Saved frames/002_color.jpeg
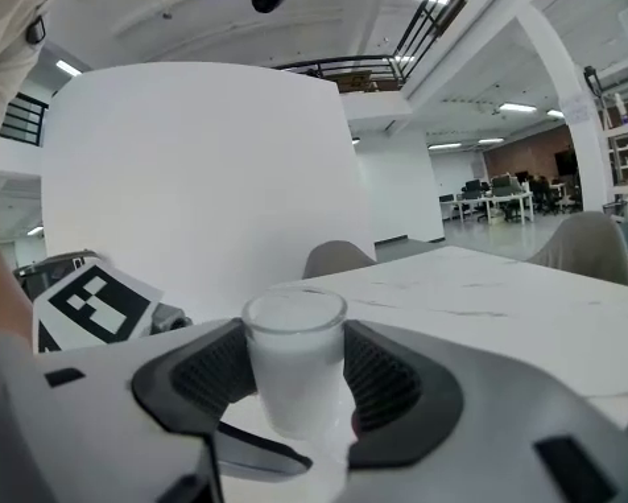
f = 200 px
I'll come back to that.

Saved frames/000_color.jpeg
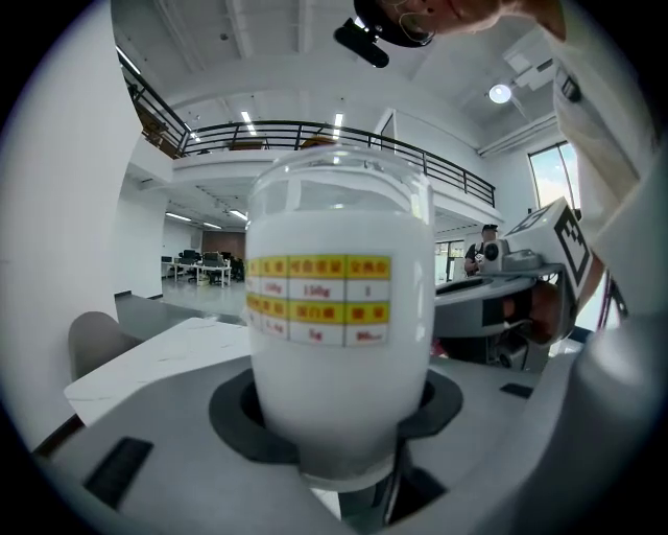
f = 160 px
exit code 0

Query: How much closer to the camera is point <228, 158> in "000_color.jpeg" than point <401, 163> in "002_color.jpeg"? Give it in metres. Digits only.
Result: 2.15
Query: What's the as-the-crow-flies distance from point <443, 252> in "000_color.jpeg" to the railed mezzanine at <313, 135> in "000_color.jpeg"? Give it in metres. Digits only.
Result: 5.81
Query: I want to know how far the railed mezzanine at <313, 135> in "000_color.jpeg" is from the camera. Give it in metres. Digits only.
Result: 2.64
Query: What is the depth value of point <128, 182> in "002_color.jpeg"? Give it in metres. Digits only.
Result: 1.12
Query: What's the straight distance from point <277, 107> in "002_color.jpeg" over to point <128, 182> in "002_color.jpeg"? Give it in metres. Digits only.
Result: 1.34
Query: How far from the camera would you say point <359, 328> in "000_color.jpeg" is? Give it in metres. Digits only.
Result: 0.05
